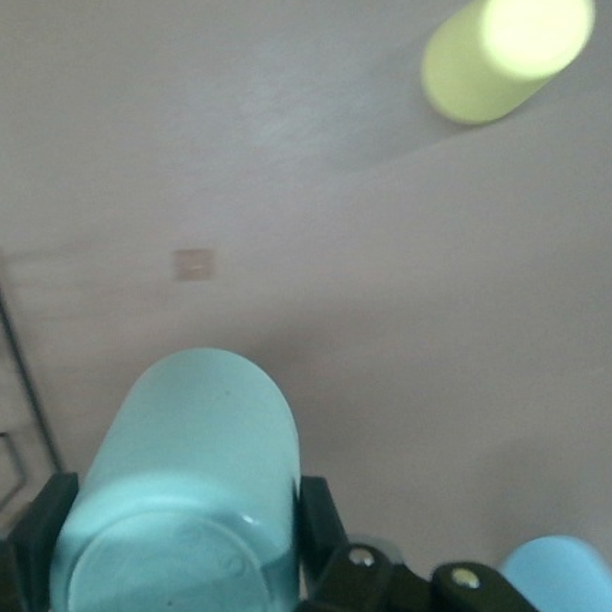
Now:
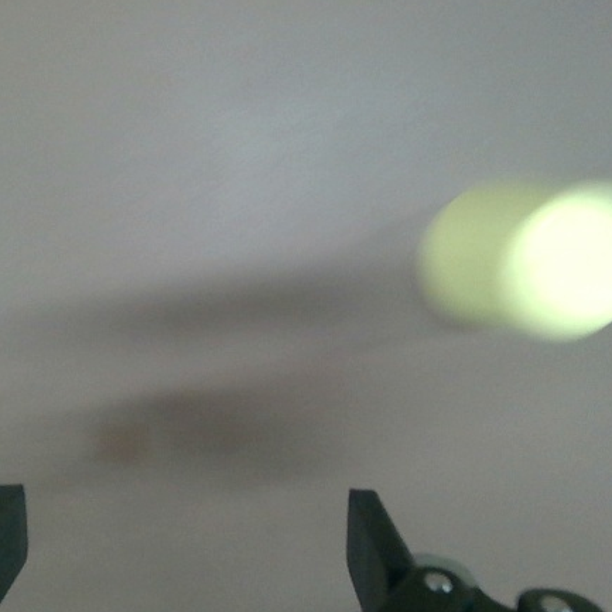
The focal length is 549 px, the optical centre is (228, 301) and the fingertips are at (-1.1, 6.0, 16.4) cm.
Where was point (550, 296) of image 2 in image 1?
[518, 49]
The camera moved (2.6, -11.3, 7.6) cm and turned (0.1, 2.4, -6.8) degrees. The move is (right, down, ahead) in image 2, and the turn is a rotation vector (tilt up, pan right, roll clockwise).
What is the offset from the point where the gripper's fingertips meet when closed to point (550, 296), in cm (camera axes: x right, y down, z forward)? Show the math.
Same point in image 1: (518, 49)
Lens distortion: small
With the camera's turn undone = (518, 49) rotated by (-0.1, -2.4, 6.8) degrees = (516, 90)
Disparity in y = 90 - 296 = -206 px
Pixels from centre = 90 - 301 = -211 px
Depth = (focal length * move down - pixels from centre * move ahead) / disparity = (549 * (-11.3) - (-211) * 7.6) / (-206) = (-6203.7 - (-1603.6)) / (-206) = -4600.1 / (-206) = 22.3 cm
Right of the camera = (x - centre x) * depth / focal length = (550 - 228) * 22.3 / 549 = 13.1 cm
Down from the camera = (y - centre y) * depth / focal length = (296 - 301) * 22.3 / 549 = -0.2 cm
Offset = (right, down, depth) - fingertips = (13.1, -0.2, 22.3) - (-1.1, 6.0, 16.4) = (14.2, -6.2, 5.9) cm
Is that point where the fingertips would close? no
